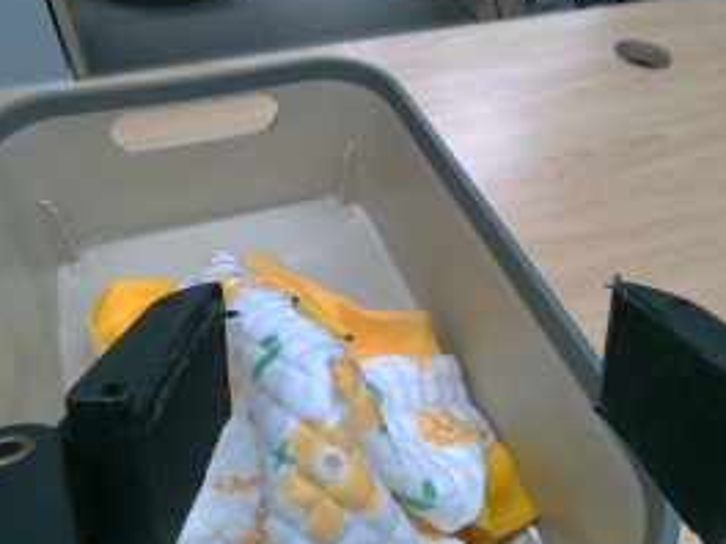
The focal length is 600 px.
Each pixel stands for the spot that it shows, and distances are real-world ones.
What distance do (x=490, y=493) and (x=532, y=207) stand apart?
0.201 m

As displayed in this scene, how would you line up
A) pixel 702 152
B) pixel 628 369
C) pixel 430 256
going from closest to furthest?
1. pixel 628 369
2. pixel 430 256
3. pixel 702 152

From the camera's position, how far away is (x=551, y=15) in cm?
55.3

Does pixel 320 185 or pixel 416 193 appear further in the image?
pixel 320 185

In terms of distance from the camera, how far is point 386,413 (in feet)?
0.719

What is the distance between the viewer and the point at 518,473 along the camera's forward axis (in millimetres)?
242

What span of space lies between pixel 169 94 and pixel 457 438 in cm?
20.3

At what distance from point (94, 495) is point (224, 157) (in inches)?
10.65

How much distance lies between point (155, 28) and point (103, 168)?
1421 millimetres

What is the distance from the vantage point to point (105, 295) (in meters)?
0.280

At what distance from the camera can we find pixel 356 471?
156 millimetres

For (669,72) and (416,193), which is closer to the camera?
(416,193)

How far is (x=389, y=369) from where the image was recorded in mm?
232

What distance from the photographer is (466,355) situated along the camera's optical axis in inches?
10.63

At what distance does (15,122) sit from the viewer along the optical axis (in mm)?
264

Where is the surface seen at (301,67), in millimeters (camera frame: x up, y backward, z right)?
(103, -302, -31)

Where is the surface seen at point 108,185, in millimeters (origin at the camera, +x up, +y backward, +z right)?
(44, -305, -130)

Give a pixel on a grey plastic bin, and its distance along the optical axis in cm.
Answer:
[488,218], 23.5 cm
